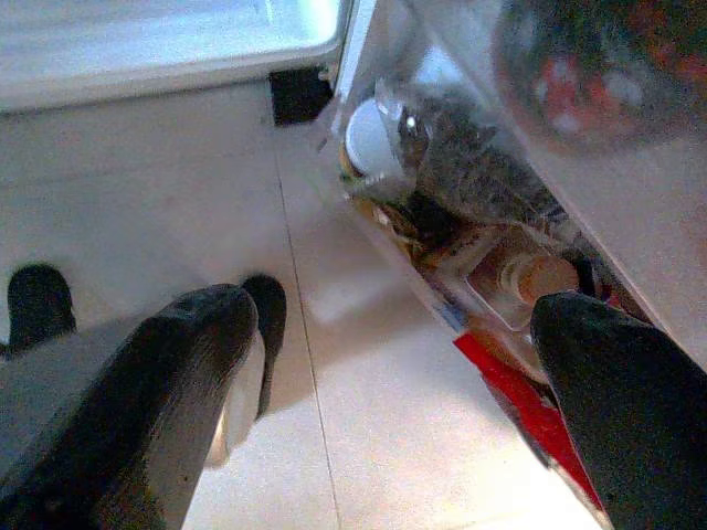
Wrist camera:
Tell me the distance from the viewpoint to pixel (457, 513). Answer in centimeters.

63.8 centimeters or so.

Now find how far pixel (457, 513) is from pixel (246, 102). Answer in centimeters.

Looks like 64.4 centimeters.

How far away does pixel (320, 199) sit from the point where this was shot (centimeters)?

61.3 centimeters or so.

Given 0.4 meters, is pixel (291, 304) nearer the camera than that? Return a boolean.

false

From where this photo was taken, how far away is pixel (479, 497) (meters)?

Approximately 0.639 meters.

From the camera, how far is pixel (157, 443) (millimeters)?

About 61 millimeters from the camera.

